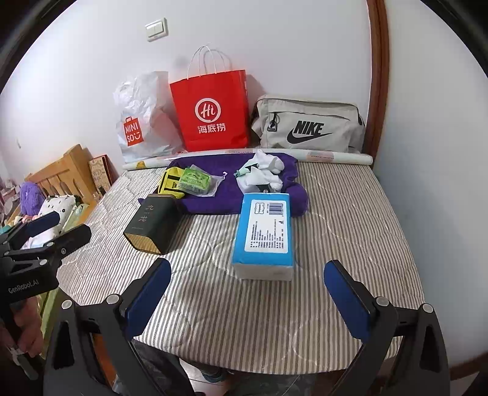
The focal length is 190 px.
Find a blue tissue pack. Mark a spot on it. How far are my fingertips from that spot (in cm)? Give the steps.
Where the fingertips would meet: at (249, 258), depth: about 12.9 cm
Blue tissue pack: at (265, 231), depth: about 29.4 cm
Forward = object depth - fingertip depth = 29.4 - 12.9 = 16.5 cm
Right of the fingertips: about 2.7 cm
Down from the fingertips: about 0.3 cm
Straight-line distance = sqrt(forward^2 + right^2 + down^2) = sqrt(16.5^2 + 2.7^2 + 0.3^2) = 16.7 cm
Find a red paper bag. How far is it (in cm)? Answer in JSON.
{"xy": [212, 111], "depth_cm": 53.2}
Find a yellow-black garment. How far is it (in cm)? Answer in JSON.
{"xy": [169, 181], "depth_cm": 46.4}
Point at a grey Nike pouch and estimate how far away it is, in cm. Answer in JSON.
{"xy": [308, 125], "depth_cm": 50.4}
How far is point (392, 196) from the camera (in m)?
0.533
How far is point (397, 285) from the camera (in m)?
0.245
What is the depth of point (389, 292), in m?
0.241
